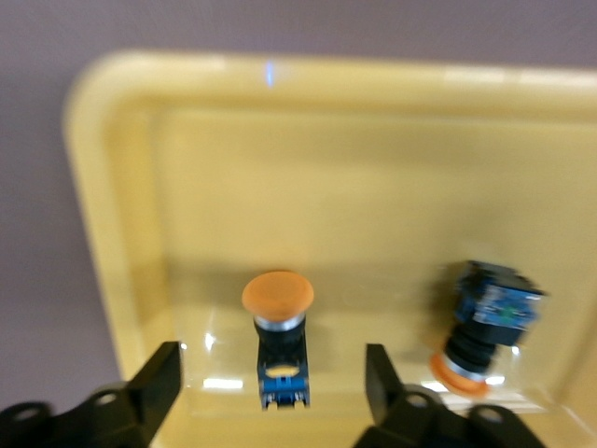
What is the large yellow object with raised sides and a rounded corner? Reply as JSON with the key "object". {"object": "tray"}
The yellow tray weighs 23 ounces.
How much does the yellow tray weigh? The yellow tray weighs 23 ounces.
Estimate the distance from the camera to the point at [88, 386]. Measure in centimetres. 24.7
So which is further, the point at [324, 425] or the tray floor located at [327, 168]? point at [324, 425]
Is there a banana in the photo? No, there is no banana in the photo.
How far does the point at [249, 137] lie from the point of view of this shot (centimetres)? 18.3
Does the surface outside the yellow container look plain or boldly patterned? It looks plain, with no bold pattern.
